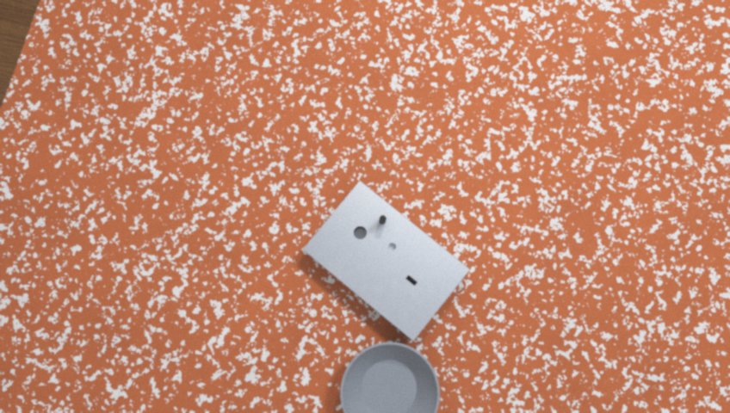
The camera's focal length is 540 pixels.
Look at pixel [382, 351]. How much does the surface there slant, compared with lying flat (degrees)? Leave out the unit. 53
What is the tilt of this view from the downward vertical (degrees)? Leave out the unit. 8
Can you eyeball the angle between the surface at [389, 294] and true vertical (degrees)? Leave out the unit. 90
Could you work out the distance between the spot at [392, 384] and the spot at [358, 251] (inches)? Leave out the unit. 5
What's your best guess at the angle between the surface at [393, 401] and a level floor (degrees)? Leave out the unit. 0
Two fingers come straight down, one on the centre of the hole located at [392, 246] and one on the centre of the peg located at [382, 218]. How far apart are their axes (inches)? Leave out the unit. 1
